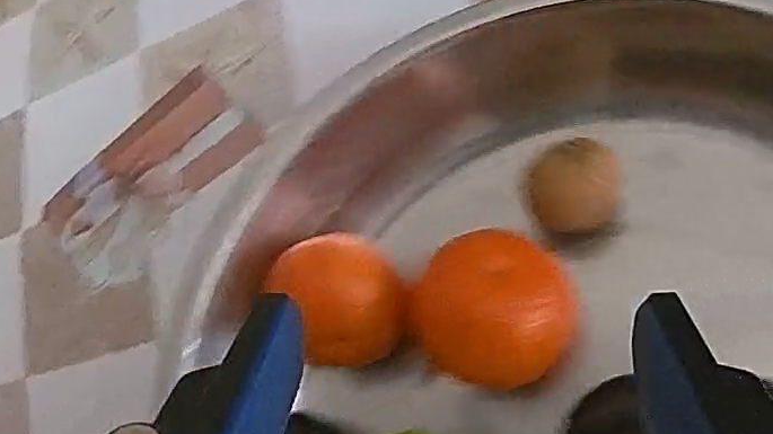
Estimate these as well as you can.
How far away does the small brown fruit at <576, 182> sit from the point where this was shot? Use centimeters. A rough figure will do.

18 centimeters

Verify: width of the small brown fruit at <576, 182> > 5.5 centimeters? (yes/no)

no

